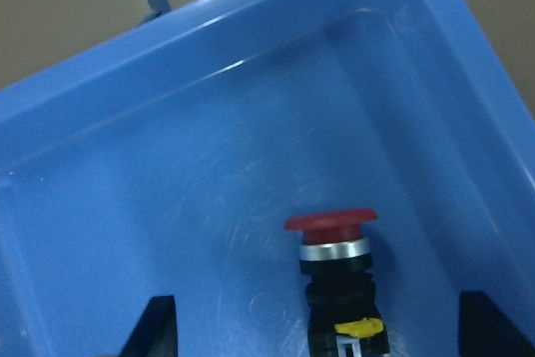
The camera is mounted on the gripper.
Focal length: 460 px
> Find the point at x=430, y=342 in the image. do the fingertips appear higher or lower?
higher
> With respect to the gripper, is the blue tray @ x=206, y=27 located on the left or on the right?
left
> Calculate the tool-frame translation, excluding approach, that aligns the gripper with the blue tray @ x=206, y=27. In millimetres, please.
left: 45 millimetres; up: 100 millimetres
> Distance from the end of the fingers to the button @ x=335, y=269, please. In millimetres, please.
about 21 millimetres
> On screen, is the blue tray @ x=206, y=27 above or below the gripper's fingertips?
above
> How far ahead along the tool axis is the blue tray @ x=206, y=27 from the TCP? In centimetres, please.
about 5.5 centimetres
